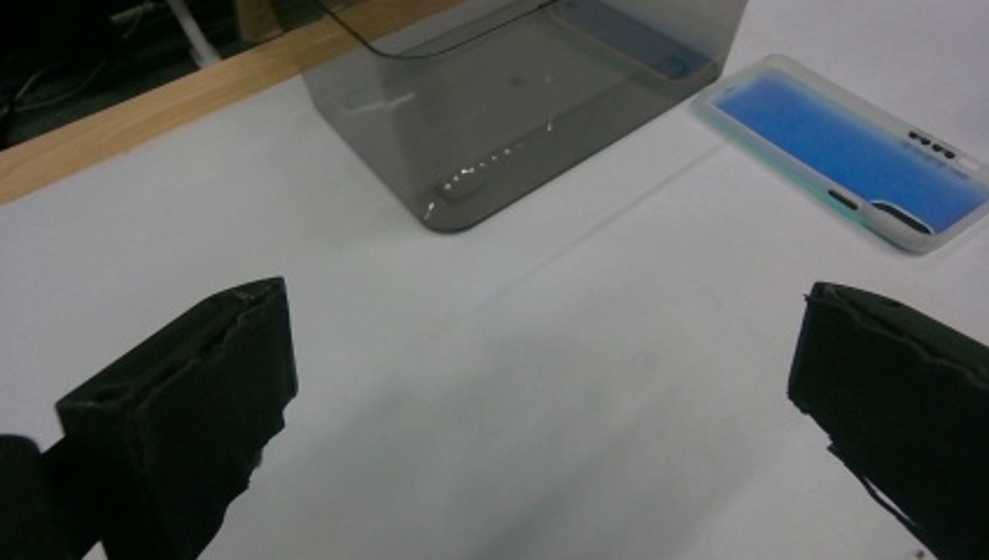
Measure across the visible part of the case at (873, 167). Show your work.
Physical size ≈ 14.6 cm
Endpoints: (719, 83), (970, 221)
Size in pixels = √((970 − 719)² + (221 − 83)²) = 286 px
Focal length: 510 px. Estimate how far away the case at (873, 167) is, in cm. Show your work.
Distance from the camera = focal length × physical size / size in pixels = 510 × 14.6 / 286 = 26.0 cm
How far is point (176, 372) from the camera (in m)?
0.061
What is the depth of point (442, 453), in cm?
19.5
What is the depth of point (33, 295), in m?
0.252
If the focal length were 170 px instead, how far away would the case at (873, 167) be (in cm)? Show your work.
Distance from the camera = focal length × physical size / size in pixels = 170 × 14.6 / 286 = 8.7 cm
